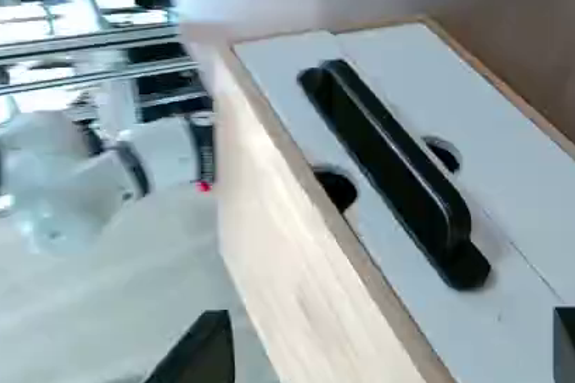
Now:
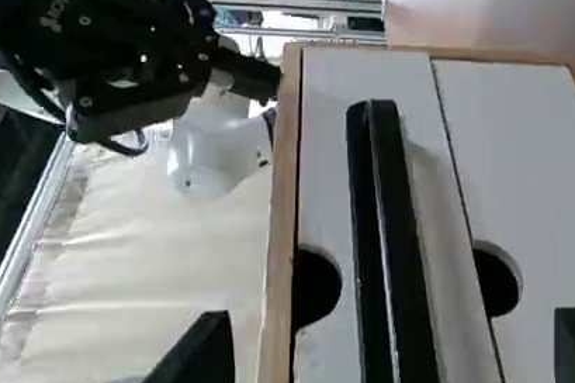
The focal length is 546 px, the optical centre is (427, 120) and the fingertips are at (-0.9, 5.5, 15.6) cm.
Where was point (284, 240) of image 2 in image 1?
[302, 166]
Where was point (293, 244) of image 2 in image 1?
[308, 167]
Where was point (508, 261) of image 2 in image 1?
[442, 145]
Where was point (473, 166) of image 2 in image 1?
[395, 96]
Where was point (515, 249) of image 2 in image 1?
[446, 134]
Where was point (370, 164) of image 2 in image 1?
[346, 100]
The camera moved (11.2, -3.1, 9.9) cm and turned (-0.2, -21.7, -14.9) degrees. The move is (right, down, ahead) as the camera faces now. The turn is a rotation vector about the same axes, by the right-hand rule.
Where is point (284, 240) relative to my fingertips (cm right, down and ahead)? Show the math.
Same point in image 1: (302, 166)
Lens distortion: small
With the camera's turn undone = (302, 166) rotated by (0.2, 21.7, 14.9) degrees = (502, 157)
Shift in x = 502 - 284 = 218 px
Pixels from centre = 502 - 427 = 75 px
Depth = (focal length * move right - pixels from centre * move ahead) / shift = (546 * 11.2 - 75 * 9.9) / 218 = (6115.2 - 742.5) / 218 = 5372.7 / 218 = 24.6 cm
Right of the camera = (x - centre x) * depth / focal length = (284 - 427) * 24.6 / 546 = -6.4 cm
Down from the camera = (y - centre y) * depth / focal length = (240 - 120) * 24.6 / 546 = 5.4 cm
Offset = (right, down, depth) - fingertips = (-6.4, 5.4, 24.6) - (-0.9, 5.5, 15.6) = (-5.5, -0.1, 9.0) cm
Between the fingers? no
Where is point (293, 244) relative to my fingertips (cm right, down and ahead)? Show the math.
Same point in image 1: (308, 167)
Lens distortion: small
With the camera's turn undone = (308, 167) rotated by (0.2, 21.7, 14.9) degrees = (507, 160)
Shift in x = 507 - 293 = 214 px
Pixels from centre = 507 - 427 = 80 px
Depth = (focal length * move right - pixels from centre * move ahead) / shift = (546 * 11.2 - 80 * 9.9) / 214 = (6115.2 - 792) / 214 = 5323.2 / 214 = 24.9 cm
Right of the camera = (x - centre x) * depth / focal length = (293 - 427) * 24.9 / 546 = -6.1 cm
Down from the camera = (y - centre y) * depth / focal length = (244 - 120) * 24.9 / 546 = 5.7 cm
Offset = (right, down, depth) - fingertips = (-6.1, 5.7, 24.9) - (-0.9, 5.5, 15.6) = (-5.2, 0.2, 9.3) cm
Between the fingers? no
